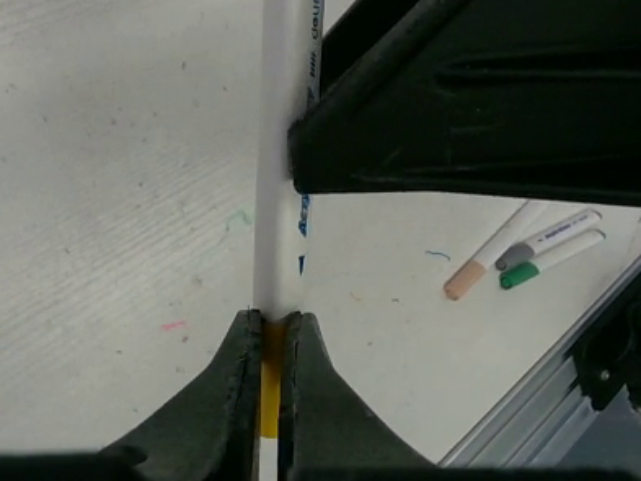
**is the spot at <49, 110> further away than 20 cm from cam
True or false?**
True.

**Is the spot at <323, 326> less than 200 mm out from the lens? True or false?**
False.

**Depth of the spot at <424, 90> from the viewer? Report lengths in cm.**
Roughly 12.4 cm.

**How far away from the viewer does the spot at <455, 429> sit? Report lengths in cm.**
Roughly 45.3 cm.

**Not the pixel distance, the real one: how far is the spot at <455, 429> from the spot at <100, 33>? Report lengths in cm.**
Roughly 34.5 cm.

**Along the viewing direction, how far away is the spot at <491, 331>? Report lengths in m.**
Roughly 0.463 m.

